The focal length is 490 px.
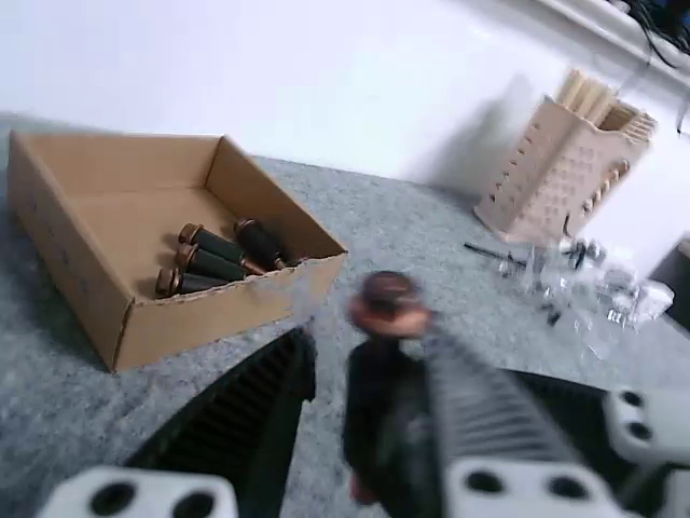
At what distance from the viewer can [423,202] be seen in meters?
0.580

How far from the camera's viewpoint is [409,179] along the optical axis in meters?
0.615

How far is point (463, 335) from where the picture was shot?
38.8 cm

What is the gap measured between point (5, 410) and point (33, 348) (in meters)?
0.036

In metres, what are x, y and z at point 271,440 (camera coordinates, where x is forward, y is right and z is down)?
(0.092, -0.014, 0.034)

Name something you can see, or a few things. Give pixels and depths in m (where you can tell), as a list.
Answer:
- black sleeve (372, 414)
- blurry brown bolt (388, 303)
- cardboard box (68, 251): 0.247 m

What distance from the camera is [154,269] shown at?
306 millimetres

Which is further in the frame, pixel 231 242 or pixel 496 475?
pixel 231 242

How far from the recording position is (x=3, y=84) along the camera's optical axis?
14.64 inches

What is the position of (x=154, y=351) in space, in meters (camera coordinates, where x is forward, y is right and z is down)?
(0.246, -0.096, 0.046)

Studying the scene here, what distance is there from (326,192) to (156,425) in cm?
31.4

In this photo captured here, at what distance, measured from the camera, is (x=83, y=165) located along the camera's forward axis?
32.2 cm

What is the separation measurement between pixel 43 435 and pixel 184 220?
0.186 metres

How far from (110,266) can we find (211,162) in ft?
0.620

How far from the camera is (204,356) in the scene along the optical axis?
0.269 meters

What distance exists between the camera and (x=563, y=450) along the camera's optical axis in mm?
82

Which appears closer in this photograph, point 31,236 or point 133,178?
point 31,236

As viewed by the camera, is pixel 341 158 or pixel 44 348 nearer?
pixel 44 348
